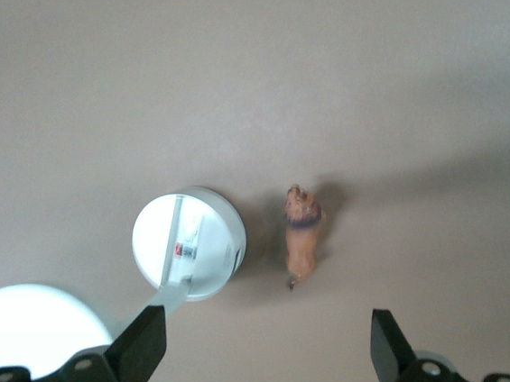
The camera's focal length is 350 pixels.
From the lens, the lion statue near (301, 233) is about 31cm away.
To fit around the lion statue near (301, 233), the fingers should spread 3cm.
